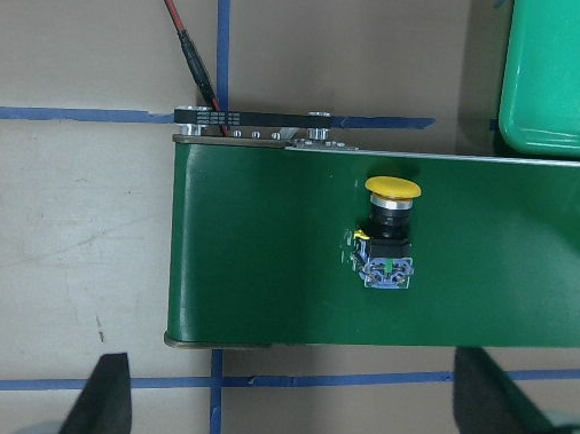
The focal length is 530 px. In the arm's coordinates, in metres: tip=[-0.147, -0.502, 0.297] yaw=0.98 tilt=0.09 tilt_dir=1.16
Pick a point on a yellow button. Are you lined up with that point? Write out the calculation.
Yellow button: at (389, 187)
Going straight down, the gripper lands at: (236, 220)
Gap right in the picture ≈ 0.112 m
Gap up in the picture ≈ 0.022 m
Picture right, in the arm's axes = (cos(yaw), sin(yaw)) = (cos(0.98), sin(0.98)) = (0.557, 0.830)
Picture up, in the arm's axes = (-sin(yaw), cos(yaw)) = (-0.830, 0.557)
Move = gap right * picture right + gap up * picture up = 0.112 * (0.557, 0.830) + 0.022 * (-0.830, 0.557) = (0.044, 0.105) m
Goal = tip + move = (-0.147, -0.502) + (0.044, 0.105) = (-0.103, -0.397) m
Distance to move = sqrt(0.044^2 + 0.105^2) = 0.114 m
Lined up (within 0.02 m)? 0.114 >= 0.02, so no
